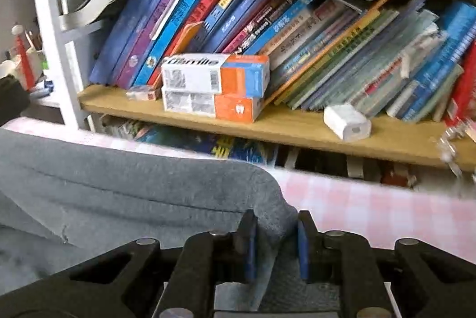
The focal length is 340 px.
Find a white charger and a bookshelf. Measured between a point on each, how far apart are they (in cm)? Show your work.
White charger: pixel (342, 120), depth ≈ 42.0 cm
Bookshelf: pixel (394, 140), depth ≈ 42.8 cm
Offset in the image plane ≈ 7.8 cm
Depth offset = 42.8 − 42.0 = 0.8 cm
Straight-line distance = √(offset in the image plane² + depth offset²) = √(7.8² + 0.8²) = 7.8 cm
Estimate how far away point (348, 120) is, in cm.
42.1
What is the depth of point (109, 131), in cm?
60.0
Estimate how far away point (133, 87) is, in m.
0.542
